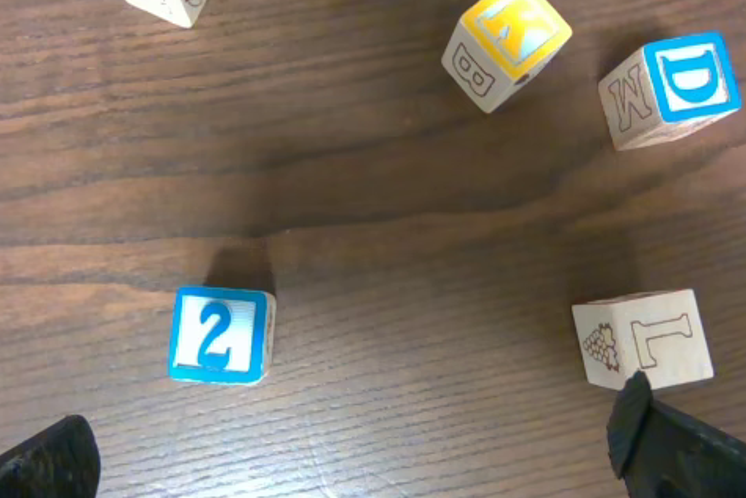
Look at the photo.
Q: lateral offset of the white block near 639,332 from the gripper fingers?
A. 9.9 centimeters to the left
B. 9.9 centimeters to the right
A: B. 9.9 centimeters to the right
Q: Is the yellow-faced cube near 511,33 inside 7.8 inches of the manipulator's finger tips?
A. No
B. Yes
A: B. Yes
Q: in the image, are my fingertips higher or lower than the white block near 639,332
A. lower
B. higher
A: A. lower
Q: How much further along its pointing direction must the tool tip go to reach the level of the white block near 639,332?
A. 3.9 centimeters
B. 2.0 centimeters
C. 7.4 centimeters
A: C. 7.4 centimeters
